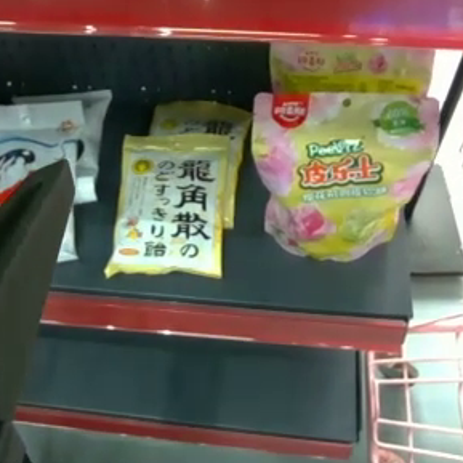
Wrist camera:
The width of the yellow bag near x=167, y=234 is 12 centimetres.
